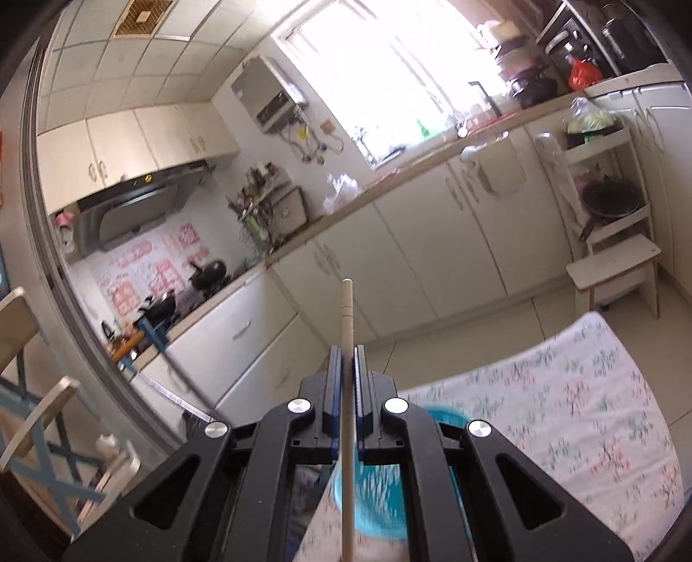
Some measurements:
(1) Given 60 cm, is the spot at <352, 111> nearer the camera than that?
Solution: no
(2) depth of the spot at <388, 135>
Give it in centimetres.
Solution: Around 143.9 cm.
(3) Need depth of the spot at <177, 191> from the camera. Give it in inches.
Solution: 54.6 in.
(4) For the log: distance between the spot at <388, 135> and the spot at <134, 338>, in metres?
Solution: Around 1.626 m, point to point.
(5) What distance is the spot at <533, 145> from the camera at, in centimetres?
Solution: Its depth is about 71.9 cm.
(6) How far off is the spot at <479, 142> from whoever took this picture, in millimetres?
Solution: Maybe 781 mm.
